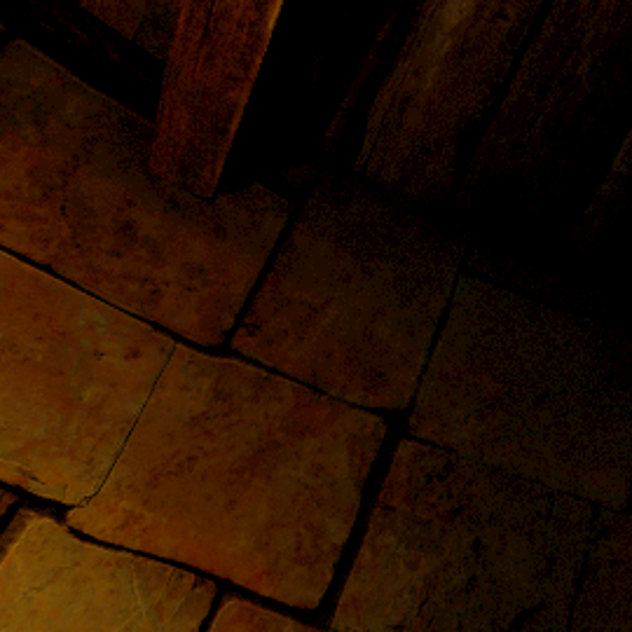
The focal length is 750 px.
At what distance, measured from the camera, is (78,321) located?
2474 mm

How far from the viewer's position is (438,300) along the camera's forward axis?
8.98 ft

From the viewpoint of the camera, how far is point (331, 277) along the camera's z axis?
2.72m

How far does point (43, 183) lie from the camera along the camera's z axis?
255 cm

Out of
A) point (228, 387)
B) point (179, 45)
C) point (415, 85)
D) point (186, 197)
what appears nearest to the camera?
point (179, 45)

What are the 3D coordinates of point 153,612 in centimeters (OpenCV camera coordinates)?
(-41, 79, 227)

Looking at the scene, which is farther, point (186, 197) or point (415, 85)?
point (186, 197)

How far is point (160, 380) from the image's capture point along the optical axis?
249 centimetres

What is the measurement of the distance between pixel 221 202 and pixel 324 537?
46.2 inches

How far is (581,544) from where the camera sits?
93.4 inches

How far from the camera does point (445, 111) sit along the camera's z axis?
94.4 inches

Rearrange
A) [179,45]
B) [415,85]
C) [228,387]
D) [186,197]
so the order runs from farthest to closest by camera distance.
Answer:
[186,197], [228,387], [415,85], [179,45]

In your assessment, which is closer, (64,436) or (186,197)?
(64,436)

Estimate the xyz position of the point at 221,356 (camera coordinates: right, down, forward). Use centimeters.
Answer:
(-28, 12, 255)

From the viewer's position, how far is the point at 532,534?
2393 millimetres

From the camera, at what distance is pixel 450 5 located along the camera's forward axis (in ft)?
6.64

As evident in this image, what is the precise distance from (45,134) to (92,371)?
78cm

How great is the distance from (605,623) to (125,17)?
8.30 ft

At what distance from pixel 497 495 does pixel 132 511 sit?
109 centimetres

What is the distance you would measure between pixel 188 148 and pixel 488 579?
1.63 metres

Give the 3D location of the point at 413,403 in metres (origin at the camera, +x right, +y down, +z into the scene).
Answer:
(0.34, 0.29, 2.57)

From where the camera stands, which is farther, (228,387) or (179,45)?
(228,387)

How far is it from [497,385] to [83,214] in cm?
147
